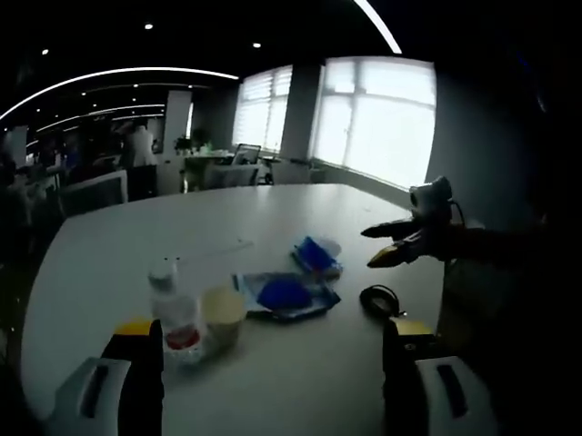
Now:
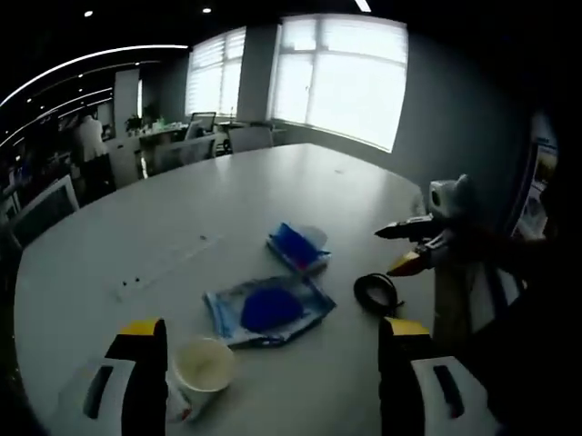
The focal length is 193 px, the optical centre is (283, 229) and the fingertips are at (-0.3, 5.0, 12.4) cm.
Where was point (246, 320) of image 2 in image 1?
[262, 299]
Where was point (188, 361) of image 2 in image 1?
[213, 301]
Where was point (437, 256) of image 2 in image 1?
[416, 250]
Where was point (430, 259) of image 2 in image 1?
[409, 253]
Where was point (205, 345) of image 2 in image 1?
[228, 291]
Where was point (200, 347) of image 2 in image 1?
[224, 292]
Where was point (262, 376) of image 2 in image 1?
[265, 341]
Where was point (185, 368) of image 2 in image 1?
[206, 306]
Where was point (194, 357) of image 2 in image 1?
[218, 299]
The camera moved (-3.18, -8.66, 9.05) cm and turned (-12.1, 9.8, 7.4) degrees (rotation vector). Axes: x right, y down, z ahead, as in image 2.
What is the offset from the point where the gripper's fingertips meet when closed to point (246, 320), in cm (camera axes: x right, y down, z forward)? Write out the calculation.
In image 1: (262, 299)
Lens distortion: too large to triangulate
Depth ≈ 31.0 cm
Right of the camera ≈ -6.5 cm
Down from the camera ≈ 16.1 cm
From the fingertips = (right, down, depth) - fingertips = (-6.5, 16.1, 31.0) - (-0.3, 5.0, 12.4) = (-6.2, 11.1, 18.6) cm
Between the fingers? no
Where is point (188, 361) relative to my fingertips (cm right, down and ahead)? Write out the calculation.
In image 1: (213, 301)
Lens distortion: too large to triangulate
Depth ≈ 17.7 cm
Right of the camera ≈ -11.8 cm
Down from the camera ≈ 16.3 cm
From the fingertips = (right, down, depth) - fingertips = (-11.8, 16.3, 17.7) - (-0.3, 5.0, 12.4) = (-11.5, 11.3, 5.3) cm
Between the fingers? no
